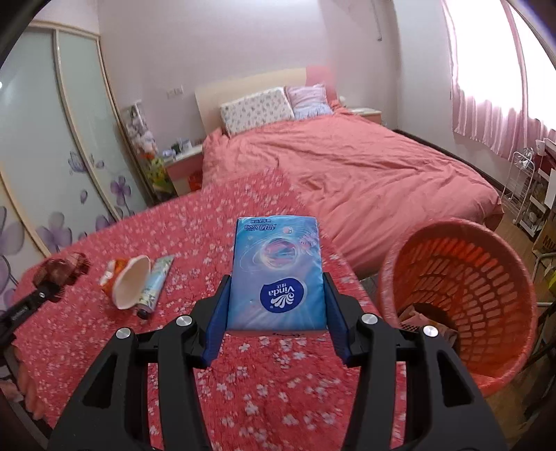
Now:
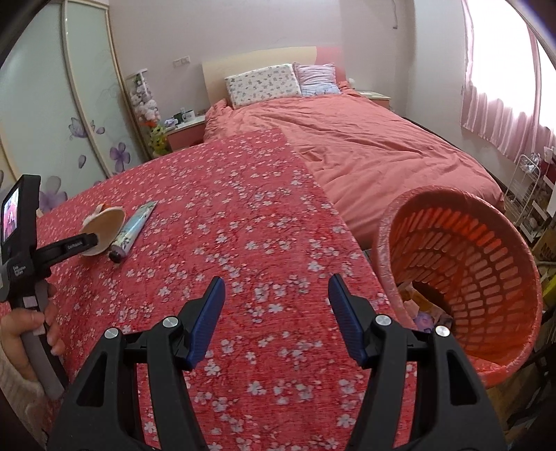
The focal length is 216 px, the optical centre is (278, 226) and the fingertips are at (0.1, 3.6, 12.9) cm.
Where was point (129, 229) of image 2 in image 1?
[152, 286]
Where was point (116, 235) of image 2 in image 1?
[141, 293]
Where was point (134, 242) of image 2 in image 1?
[158, 298]
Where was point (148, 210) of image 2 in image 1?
[166, 266]
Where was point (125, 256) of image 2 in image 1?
[152, 312]
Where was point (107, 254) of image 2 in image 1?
[134, 311]
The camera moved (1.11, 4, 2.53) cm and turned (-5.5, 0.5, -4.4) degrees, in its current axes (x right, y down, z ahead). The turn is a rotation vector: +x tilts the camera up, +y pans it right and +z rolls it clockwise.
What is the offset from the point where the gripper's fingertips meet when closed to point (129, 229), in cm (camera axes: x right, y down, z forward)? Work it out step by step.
In image 1: (152, 286)
Lens distortion: too large to triangulate
Depth ≈ 22.3 cm
Right of the camera ≈ -18.7 cm
Down from the camera ≈ 0.4 cm
Offset = (right, down, depth) - fingertips = (-18.7, 0.4, 22.3) - (0.1, 3.6, 12.9) = (-18.8, -3.2, 9.4) cm
Would the fingertips close on that exact spot? no
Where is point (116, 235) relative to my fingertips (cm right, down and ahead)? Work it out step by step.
In image 1: (141, 293)
Lens distortion: too large to triangulate
Depth ≈ 22.4 cm
Right of the camera ≈ -21.3 cm
Down from the camera ≈ 1.2 cm
Offset = (right, down, depth) - fingertips = (-21.3, 1.2, 22.4) - (0.1, 3.6, 12.9) = (-21.4, -2.4, 9.5) cm
Would the fingertips close on that exact spot? no
